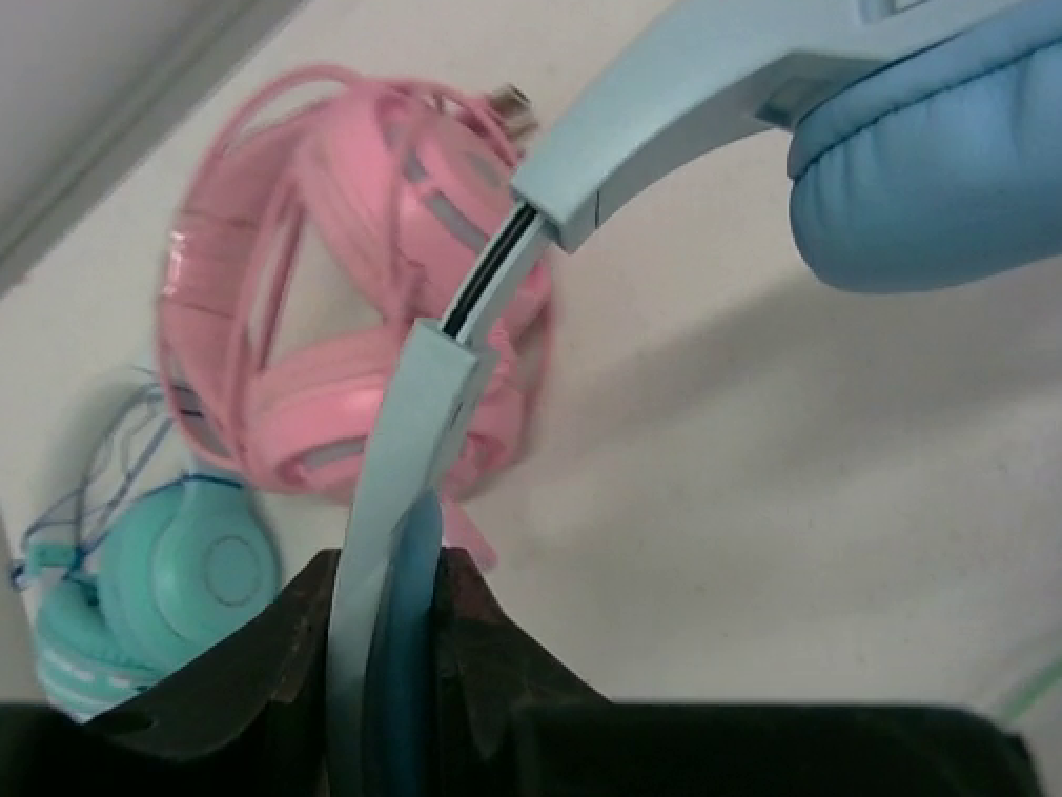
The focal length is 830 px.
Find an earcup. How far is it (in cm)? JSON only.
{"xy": [87, 673], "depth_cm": 39.4}
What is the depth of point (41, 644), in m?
0.405
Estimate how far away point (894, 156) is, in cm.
10.1
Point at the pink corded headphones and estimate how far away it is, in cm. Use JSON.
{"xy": [396, 165], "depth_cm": 25.8}
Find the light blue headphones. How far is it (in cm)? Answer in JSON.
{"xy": [190, 568], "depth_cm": 36.6}
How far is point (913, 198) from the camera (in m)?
0.102
